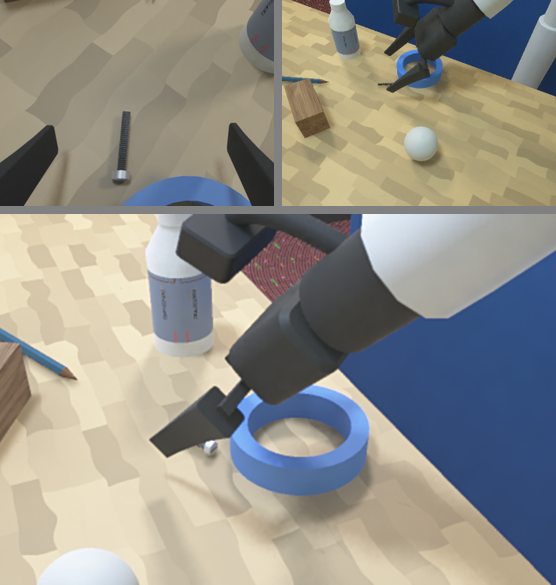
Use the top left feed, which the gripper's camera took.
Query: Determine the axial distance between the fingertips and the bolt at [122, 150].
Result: 0.5 inches.
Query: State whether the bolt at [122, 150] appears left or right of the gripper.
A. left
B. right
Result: A
